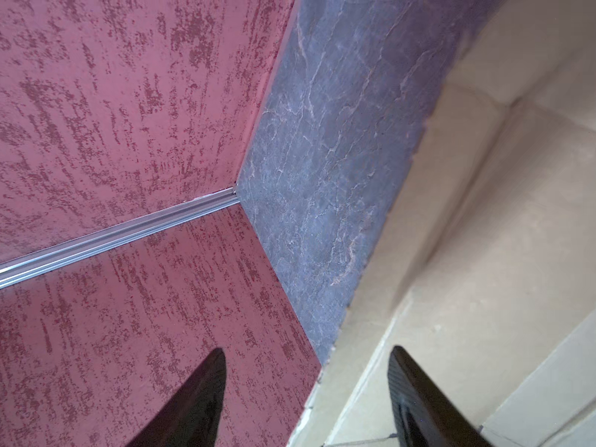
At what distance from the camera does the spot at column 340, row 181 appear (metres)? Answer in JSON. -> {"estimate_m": 0.345}
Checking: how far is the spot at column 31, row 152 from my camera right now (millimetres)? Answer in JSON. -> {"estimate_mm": 318}
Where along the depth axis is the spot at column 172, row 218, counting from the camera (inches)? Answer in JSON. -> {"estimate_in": 25.2}
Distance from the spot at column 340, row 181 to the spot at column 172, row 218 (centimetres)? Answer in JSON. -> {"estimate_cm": 47.8}
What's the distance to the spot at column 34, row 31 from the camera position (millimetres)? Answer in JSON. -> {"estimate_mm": 222}
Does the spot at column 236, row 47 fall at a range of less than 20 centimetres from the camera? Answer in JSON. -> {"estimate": false}
